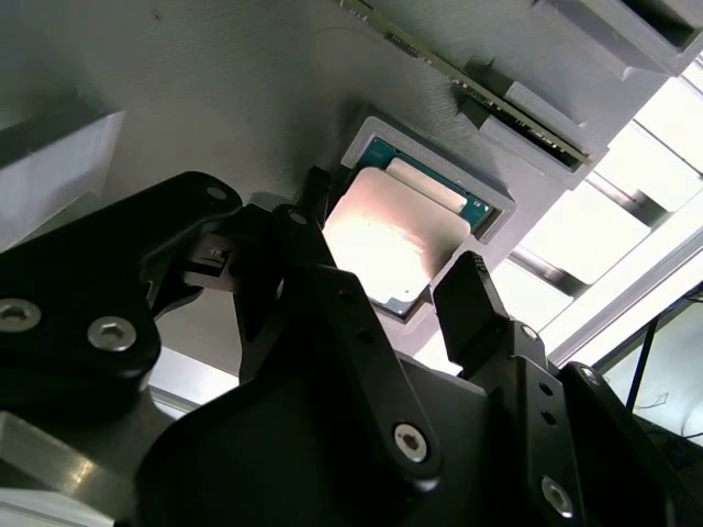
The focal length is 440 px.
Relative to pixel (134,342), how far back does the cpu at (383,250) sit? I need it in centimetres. 8.3
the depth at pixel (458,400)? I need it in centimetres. 8.7
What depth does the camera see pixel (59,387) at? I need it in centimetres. 5.8
